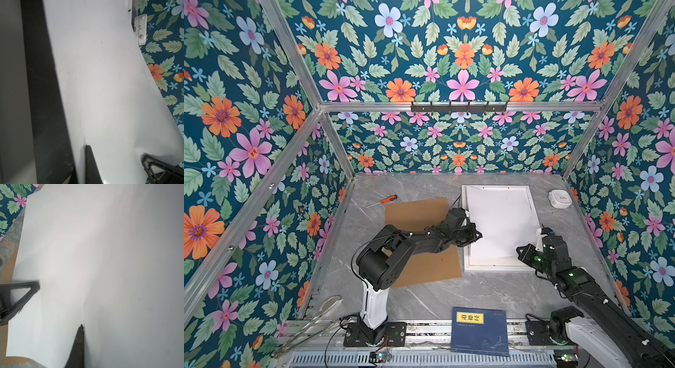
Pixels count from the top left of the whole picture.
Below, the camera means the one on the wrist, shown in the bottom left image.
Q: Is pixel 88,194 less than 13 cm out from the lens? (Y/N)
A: N.
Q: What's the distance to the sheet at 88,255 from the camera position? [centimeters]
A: 17.2
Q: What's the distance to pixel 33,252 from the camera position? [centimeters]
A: 24.3
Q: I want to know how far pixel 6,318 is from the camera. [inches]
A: 6.6
